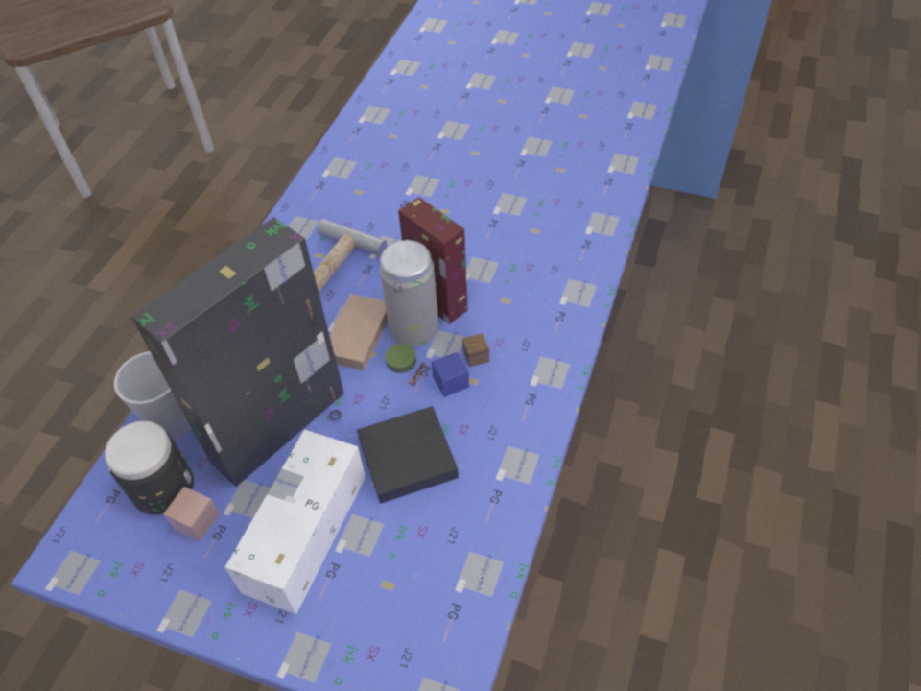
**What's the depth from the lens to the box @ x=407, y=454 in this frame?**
Looks like 102.8 centimetres.

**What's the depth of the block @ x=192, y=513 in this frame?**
Looks like 97.2 centimetres.

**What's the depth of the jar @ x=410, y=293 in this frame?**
Looks like 106.7 centimetres.

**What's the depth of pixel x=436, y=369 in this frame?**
Looks like 109.2 centimetres.

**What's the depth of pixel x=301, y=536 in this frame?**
Looks like 91.2 centimetres.

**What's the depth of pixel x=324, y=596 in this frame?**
Looks like 94.7 centimetres.

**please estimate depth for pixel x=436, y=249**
Somewhere near 107.7 centimetres.

